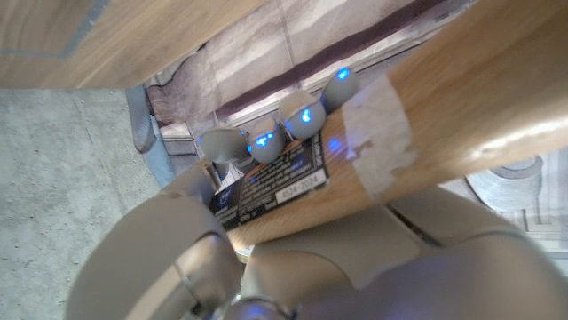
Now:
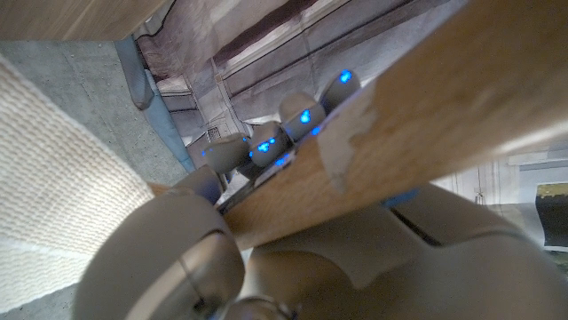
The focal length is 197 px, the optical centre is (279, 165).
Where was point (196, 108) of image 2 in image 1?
[196, 154]
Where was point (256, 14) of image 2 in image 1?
[258, 79]
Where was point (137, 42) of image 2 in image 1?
[146, 90]
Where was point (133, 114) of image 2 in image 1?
[132, 156]
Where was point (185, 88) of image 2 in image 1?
[187, 134]
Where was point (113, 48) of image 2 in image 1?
[123, 95]
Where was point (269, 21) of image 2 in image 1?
[270, 86]
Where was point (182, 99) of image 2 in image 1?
[183, 144]
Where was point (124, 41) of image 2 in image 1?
[135, 89]
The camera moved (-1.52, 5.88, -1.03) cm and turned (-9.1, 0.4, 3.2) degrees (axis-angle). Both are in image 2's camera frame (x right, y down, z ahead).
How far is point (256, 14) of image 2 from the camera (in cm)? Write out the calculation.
Same point in image 1: (258, 79)
Lens distortion: small, but non-square pixels can throw off triangulation
Depth ≈ 48.7 cm
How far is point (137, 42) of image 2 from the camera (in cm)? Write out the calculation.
Same point in image 1: (146, 90)
Lens distortion: small, but non-square pixels can throw off triangulation
Depth ≈ 70.7 cm
